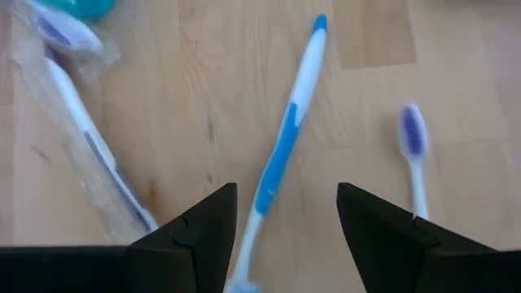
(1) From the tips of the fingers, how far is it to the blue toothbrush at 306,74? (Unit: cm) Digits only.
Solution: 7.3
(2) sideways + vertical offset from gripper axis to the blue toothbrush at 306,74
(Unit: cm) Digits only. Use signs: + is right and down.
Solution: [1.4, -4.2]
